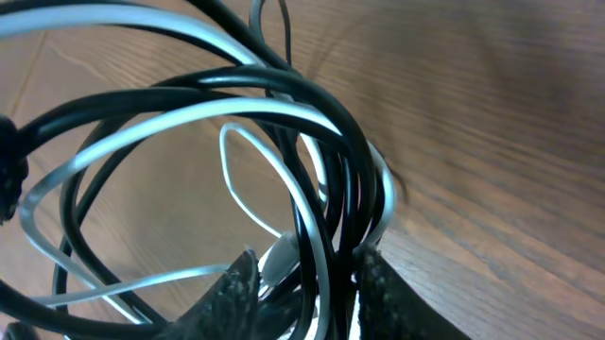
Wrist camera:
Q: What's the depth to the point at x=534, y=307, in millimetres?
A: 188 millimetres
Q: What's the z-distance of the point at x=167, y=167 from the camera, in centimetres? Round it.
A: 37 centimetres
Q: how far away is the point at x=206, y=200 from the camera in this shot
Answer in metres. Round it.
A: 0.33 metres
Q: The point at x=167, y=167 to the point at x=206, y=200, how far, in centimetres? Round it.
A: 8 centimetres
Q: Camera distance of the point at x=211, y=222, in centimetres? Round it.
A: 32 centimetres
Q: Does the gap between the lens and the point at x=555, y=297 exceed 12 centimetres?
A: yes
